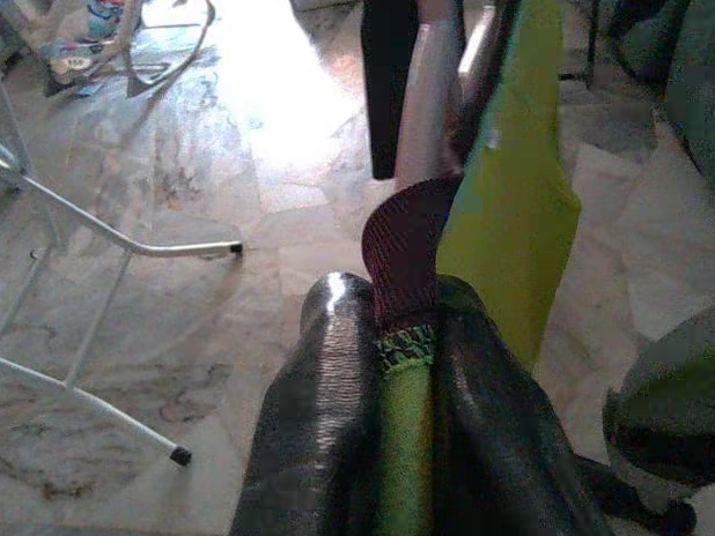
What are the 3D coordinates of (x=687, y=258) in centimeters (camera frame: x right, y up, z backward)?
(68.8, 2.0, -96.7)

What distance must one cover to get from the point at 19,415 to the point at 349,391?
3.829 ft

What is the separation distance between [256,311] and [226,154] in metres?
0.586

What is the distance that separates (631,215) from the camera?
1.056m

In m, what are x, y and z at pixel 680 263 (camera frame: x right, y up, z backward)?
(0.670, 0.008, -0.963)

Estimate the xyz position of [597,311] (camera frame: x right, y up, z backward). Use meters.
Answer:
(0.479, -0.087, -0.929)

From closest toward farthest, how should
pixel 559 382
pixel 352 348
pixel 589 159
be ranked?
pixel 352 348 < pixel 559 382 < pixel 589 159

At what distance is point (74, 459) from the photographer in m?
0.889

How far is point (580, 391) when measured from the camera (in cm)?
84.5

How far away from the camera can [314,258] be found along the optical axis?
1096mm

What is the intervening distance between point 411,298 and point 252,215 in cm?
117.5

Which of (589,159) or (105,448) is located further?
(589,159)

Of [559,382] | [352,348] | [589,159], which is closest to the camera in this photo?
[352,348]

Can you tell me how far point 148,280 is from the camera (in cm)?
111.7

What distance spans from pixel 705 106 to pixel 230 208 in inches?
44.23

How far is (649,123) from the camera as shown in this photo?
123.2 cm

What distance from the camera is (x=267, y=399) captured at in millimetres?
63

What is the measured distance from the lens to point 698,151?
1.060m

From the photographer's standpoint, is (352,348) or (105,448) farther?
(105,448)

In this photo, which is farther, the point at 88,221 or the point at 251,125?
the point at 251,125

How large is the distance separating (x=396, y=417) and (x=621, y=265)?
1.072m

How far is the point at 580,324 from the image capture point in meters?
0.918

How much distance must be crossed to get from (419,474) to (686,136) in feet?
4.419
